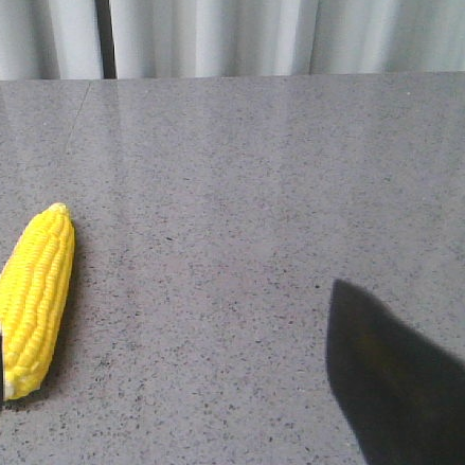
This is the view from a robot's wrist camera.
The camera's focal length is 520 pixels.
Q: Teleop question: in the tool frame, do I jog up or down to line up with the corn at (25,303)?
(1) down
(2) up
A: (1) down
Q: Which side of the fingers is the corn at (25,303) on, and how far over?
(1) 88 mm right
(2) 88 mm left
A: (2) 88 mm left
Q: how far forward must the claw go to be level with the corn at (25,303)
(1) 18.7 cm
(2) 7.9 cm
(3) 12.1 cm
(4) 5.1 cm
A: (1) 18.7 cm
